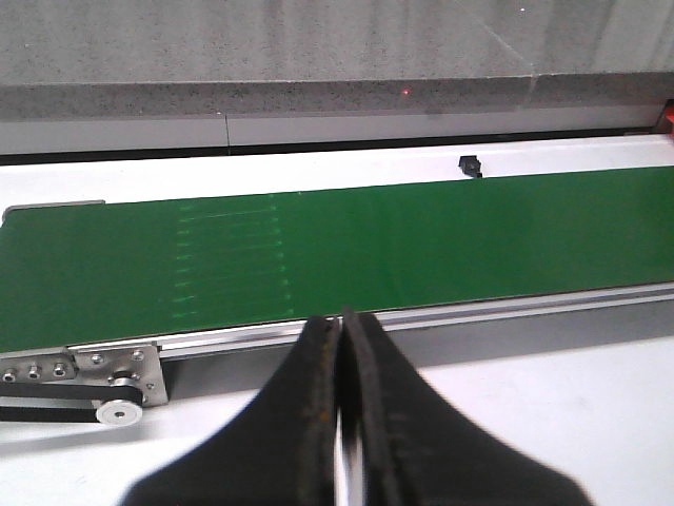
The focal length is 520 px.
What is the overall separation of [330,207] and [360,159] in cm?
20.8

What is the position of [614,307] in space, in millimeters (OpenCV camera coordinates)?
(224, 63, 422)

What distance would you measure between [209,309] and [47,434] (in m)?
0.138

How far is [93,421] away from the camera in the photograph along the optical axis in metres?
0.336

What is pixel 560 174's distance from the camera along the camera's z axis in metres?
0.506

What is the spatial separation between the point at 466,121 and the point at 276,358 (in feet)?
1.361

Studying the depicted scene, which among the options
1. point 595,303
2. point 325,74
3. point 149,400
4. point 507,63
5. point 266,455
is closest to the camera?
point 266,455

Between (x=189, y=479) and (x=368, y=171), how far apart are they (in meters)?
0.577

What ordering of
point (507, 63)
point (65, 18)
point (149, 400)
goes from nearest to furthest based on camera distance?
1. point (149, 400)
2. point (507, 63)
3. point (65, 18)

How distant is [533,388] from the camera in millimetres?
403

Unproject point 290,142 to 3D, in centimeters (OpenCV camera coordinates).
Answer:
(-6.0, -10.9, 65.1)

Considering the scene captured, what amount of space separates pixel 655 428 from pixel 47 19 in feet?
2.668

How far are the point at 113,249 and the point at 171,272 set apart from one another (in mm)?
54

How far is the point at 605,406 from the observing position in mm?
392

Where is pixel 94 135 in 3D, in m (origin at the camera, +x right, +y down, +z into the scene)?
(-0.280, -0.108, 0.598)

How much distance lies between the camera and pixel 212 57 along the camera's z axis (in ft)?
2.053

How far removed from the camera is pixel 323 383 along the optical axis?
88mm

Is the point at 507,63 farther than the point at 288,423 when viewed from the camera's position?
Yes

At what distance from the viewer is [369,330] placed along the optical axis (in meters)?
0.109

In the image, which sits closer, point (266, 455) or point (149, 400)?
point (266, 455)

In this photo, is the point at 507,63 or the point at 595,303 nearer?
the point at 595,303

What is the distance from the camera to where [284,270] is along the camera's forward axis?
0.389 meters

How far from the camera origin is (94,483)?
332 mm
